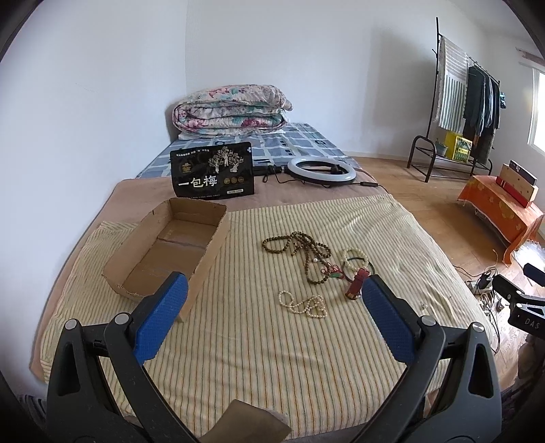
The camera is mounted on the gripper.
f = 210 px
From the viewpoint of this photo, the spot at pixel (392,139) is 1.85 metres away.
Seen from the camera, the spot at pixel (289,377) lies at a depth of 0.22 metres.
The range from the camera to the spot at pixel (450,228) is 1.01 metres.
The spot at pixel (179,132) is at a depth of 1.33 metres.
